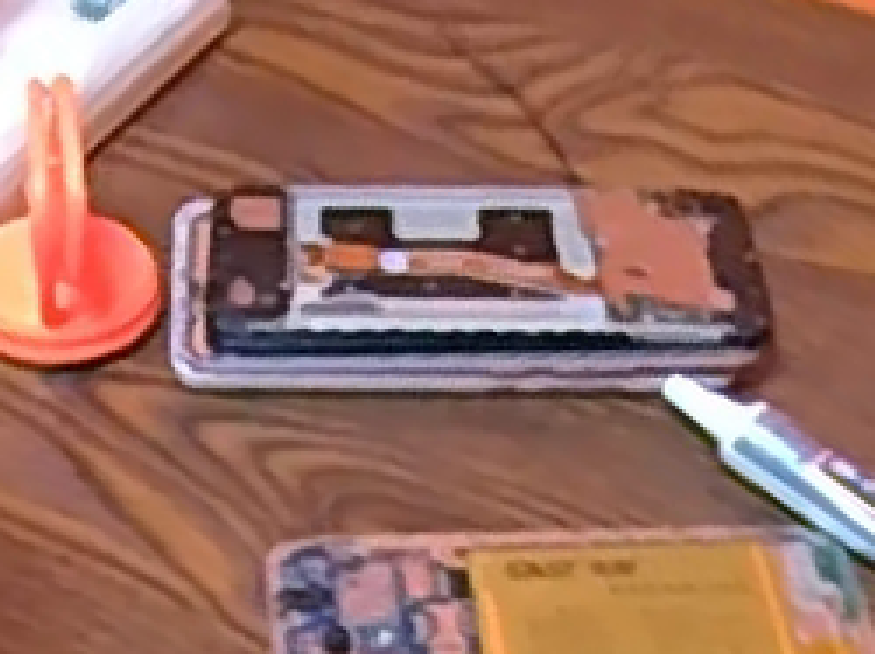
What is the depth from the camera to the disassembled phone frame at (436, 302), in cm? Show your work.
Edges: (170, 287), (766, 287)
Actual size across the view ≈ 16.6 cm
Size in pixels = 766 - 170 = 596 px
Focal length ≈ 2030 px
Depth = focal length · actual size / size in pixels = 2030 · 16.6 / 596 = 56.5 cm
